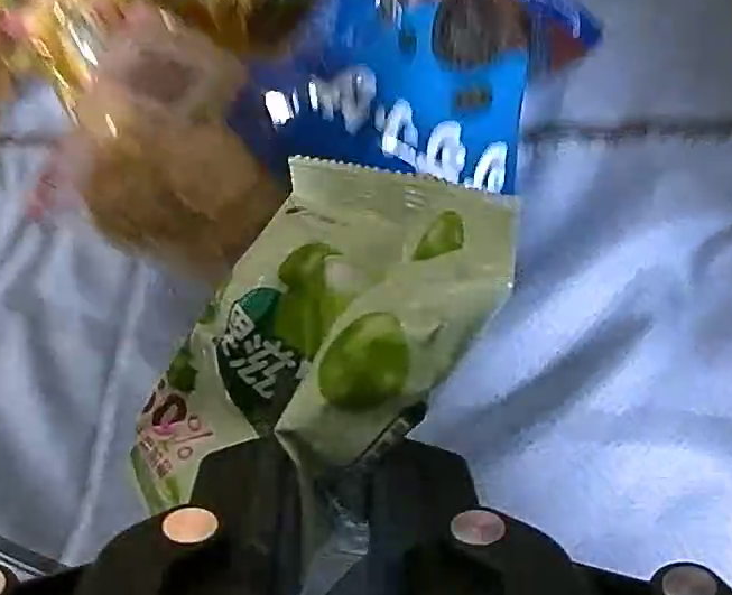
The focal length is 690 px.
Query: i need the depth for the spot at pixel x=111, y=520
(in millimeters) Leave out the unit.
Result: 213
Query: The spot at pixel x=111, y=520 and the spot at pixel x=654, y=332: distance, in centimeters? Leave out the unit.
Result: 18
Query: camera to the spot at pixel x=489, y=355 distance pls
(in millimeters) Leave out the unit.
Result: 198
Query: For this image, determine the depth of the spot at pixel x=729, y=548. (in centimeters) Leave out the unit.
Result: 16
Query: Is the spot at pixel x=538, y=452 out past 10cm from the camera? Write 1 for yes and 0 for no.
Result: 1
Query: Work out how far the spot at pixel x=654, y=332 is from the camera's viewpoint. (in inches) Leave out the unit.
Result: 7
